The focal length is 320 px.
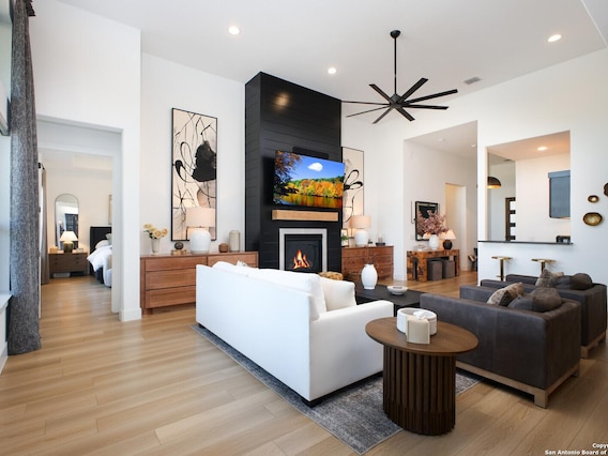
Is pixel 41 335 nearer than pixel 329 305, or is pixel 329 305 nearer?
pixel 329 305

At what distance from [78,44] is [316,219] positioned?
4167mm

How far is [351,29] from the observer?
4.22 meters

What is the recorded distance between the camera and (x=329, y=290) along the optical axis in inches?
98.2

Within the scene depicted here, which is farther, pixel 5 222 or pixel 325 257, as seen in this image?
pixel 325 257

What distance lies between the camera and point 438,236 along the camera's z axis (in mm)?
7817

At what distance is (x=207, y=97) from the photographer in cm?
528

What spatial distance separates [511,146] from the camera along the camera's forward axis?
578 cm

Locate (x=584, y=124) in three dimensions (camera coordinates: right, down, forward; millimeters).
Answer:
(4138, -1526, 4837)

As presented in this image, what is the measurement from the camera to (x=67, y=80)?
11.9 ft

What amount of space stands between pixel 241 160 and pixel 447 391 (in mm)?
4730

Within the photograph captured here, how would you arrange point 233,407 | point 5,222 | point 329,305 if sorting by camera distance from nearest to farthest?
1. point 233,407
2. point 329,305
3. point 5,222

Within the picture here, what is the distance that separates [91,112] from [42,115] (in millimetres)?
476

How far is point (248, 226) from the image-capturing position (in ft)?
18.1

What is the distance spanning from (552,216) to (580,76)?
2297 millimetres

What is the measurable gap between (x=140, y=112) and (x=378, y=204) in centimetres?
545

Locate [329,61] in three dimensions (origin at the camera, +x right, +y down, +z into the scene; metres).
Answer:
(0.39, -2.60, 5.00)

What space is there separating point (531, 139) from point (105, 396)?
662 cm

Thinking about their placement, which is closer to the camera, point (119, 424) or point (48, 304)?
point (119, 424)

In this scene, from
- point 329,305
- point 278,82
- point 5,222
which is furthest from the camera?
point 278,82

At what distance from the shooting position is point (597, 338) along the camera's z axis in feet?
10.4

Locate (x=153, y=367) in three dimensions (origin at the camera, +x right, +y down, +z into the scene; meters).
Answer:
(-1.25, 1.16, 2.62)

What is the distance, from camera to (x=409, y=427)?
183 centimetres
